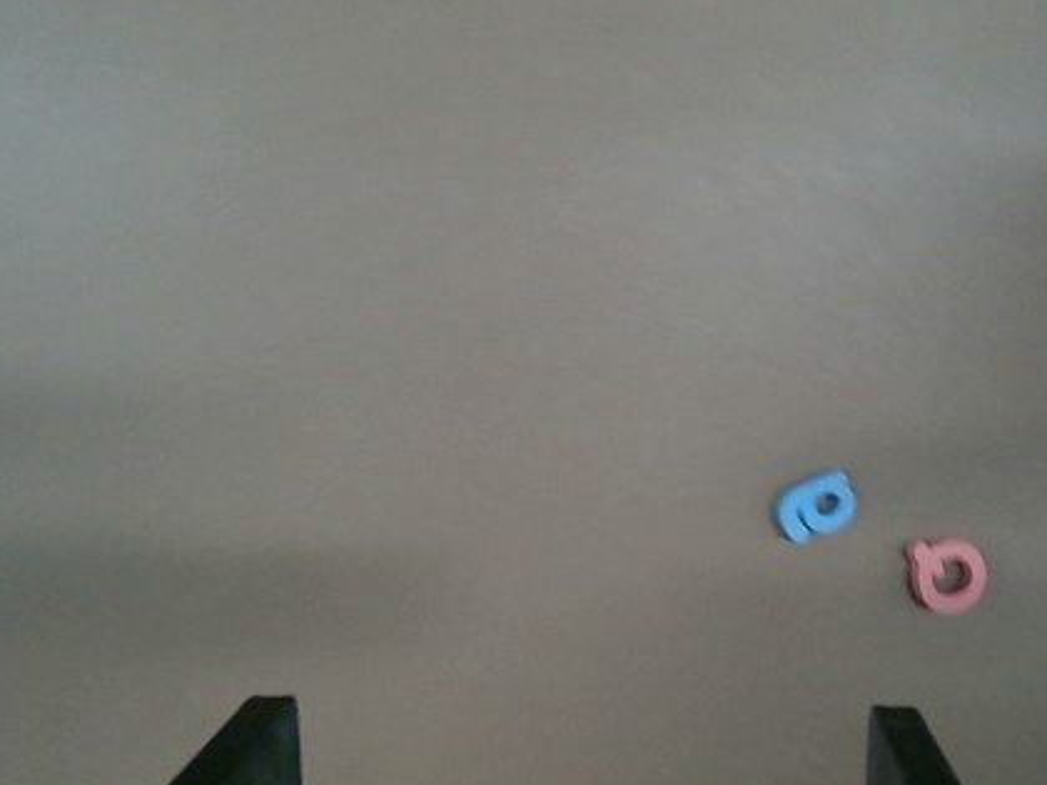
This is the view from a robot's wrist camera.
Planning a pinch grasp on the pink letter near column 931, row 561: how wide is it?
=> 0.034 meters
